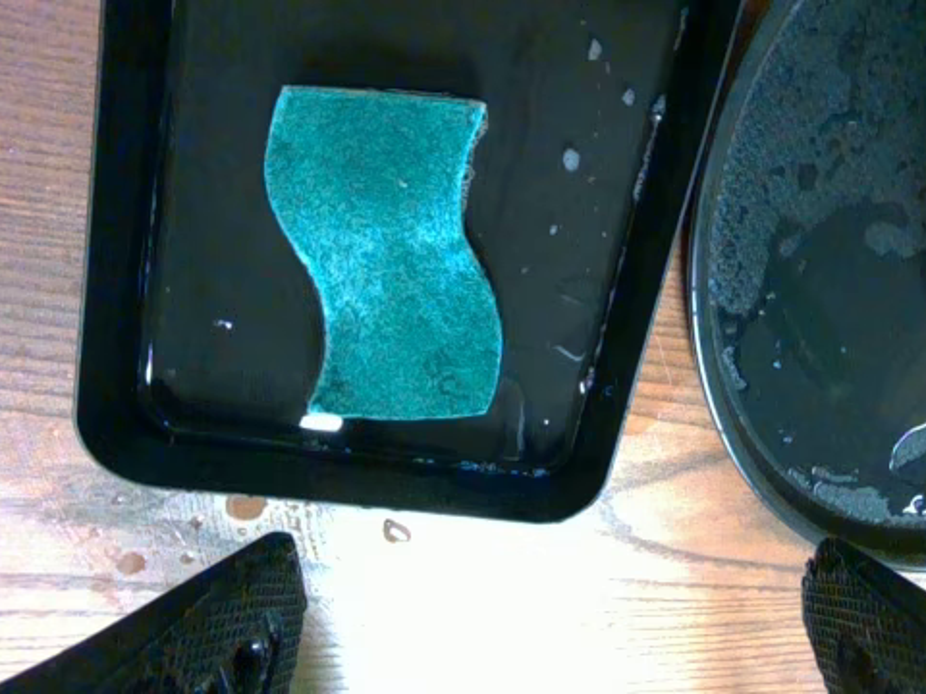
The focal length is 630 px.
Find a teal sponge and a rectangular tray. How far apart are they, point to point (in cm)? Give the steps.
Teal sponge: pixel (386, 261), depth ≈ 24.1 cm
Rectangular tray: pixel (126, 386), depth ≈ 22.4 cm
Difference in the image plane ≈ 10.1 cm
Depth difference = 24.1 − 22.4 = 1.7 cm
Total distance = √(difference in the image plane² + depth difference²) = √(10.1² + 1.7²) = 10.2 cm
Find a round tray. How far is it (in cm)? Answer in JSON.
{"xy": [859, 290], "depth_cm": 30.2}
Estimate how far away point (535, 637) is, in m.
0.319
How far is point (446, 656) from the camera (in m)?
0.308
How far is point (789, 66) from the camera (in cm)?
25.8
